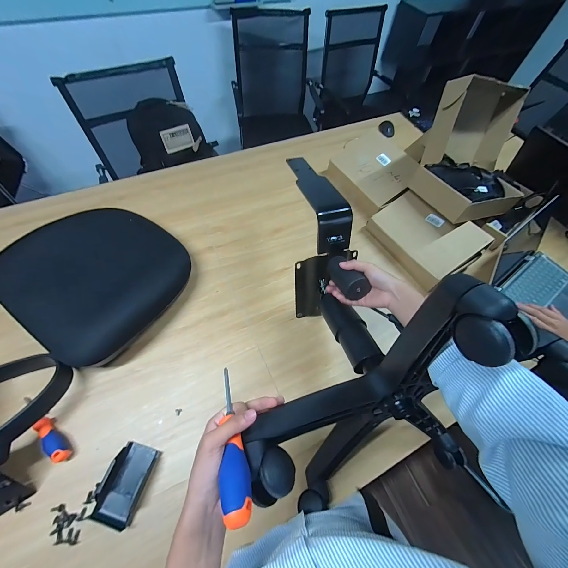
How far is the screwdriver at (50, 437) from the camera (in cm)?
55.0
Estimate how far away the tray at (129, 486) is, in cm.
51.7
